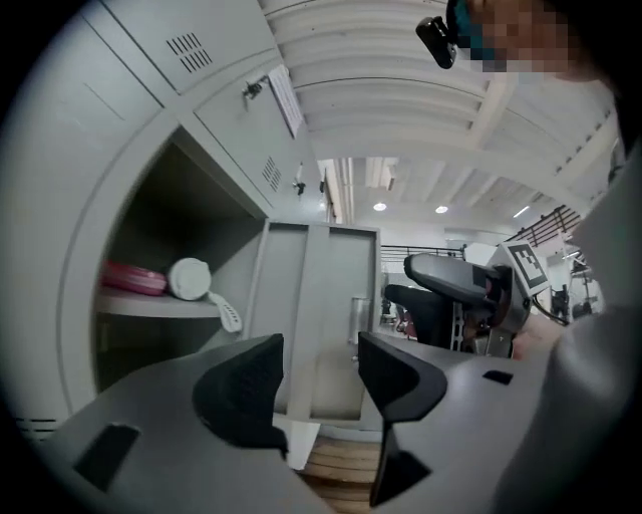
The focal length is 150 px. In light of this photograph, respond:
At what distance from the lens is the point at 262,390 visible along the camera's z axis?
63mm

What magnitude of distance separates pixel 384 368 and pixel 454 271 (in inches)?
4.24

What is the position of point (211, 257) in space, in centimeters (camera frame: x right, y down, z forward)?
(-29.2, -0.2, 35.7)

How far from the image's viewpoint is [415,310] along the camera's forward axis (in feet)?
0.578

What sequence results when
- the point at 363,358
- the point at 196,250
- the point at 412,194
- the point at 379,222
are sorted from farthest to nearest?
the point at 379,222 > the point at 412,194 > the point at 196,250 > the point at 363,358

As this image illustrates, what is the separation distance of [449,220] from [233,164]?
296.29 inches

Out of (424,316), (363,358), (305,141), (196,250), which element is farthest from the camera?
(305,141)

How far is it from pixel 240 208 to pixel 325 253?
0.209m

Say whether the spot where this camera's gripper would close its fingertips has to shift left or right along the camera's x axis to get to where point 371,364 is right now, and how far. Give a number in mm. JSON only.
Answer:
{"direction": "right", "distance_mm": 22}

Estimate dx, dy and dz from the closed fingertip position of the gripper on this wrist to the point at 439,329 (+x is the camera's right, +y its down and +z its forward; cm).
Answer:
(14.5, 3.8, 4.3)

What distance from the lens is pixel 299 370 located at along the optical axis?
0.815 ft

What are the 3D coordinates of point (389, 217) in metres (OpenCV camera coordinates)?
(2.978, -1.742, 6.027)

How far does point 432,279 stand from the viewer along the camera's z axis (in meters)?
0.114

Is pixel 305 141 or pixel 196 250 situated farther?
pixel 305 141

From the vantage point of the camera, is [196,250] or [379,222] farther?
[379,222]

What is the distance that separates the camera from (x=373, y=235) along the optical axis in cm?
32.4

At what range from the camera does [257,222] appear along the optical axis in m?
0.347

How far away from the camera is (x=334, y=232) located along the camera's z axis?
0.330 metres

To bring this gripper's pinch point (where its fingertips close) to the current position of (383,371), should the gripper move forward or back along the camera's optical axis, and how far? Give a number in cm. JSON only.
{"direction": "back", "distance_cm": 4.7}

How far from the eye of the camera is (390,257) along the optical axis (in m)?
5.914

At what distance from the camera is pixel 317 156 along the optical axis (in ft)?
4.757

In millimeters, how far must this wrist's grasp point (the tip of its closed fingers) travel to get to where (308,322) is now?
180

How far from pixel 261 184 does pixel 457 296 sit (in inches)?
14.28

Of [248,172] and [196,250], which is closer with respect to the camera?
[248,172]

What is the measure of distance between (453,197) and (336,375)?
6.736 meters

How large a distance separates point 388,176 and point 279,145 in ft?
16.747

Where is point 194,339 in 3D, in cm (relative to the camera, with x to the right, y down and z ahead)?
(-33.6, 21.9, 30.6)
